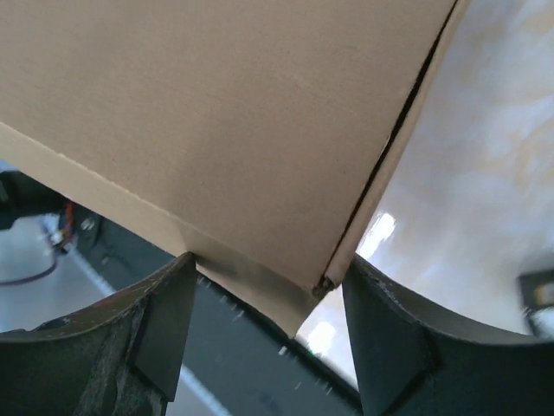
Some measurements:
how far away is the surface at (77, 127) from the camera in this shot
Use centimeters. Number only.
12.2
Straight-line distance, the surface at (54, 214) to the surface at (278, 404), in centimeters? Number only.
38.2
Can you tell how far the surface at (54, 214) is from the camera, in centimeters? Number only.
46.1
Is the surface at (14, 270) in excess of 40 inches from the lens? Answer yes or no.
no
